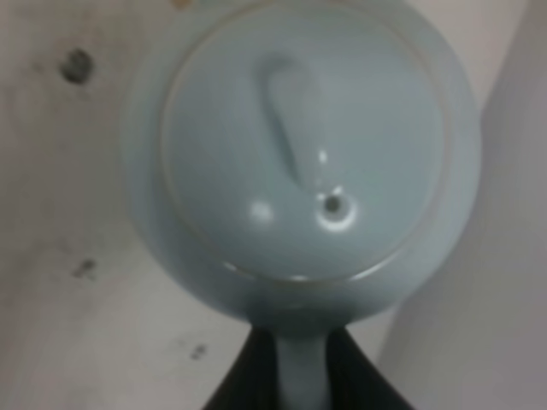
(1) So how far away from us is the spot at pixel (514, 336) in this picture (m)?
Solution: 0.432 m or so.
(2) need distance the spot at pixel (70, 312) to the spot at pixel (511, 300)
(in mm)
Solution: Looks like 359 mm.
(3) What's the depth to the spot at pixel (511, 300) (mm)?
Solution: Depth: 430 mm.
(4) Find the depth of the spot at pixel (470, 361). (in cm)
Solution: Maybe 46.4 cm.
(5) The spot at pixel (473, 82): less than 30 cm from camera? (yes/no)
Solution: no
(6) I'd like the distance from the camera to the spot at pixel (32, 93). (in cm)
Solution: Roughly 15.2 cm.
